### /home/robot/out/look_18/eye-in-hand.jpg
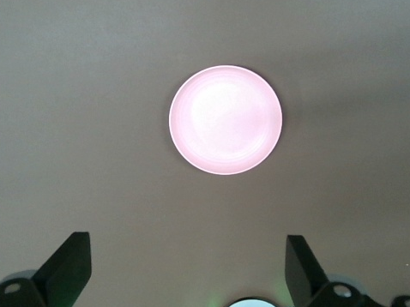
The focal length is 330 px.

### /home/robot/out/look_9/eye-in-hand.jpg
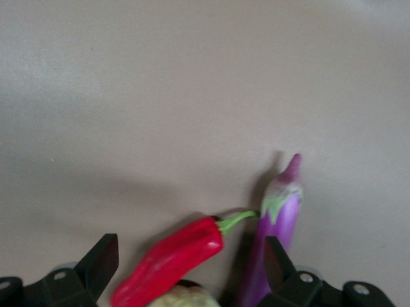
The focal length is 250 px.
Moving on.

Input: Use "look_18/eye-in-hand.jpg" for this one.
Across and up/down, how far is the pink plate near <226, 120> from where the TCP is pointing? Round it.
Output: It needs 0.04 metres right and 0.04 metres up.
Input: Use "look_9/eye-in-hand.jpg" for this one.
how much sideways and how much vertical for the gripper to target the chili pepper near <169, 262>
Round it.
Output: The offset is 0.02 metres left and 0.04 metres down.
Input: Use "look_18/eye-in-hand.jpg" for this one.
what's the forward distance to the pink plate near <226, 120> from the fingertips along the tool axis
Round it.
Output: 0.45 metres.
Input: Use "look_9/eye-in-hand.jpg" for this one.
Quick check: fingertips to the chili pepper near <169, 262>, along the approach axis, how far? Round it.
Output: Looks like 0.06 metres.
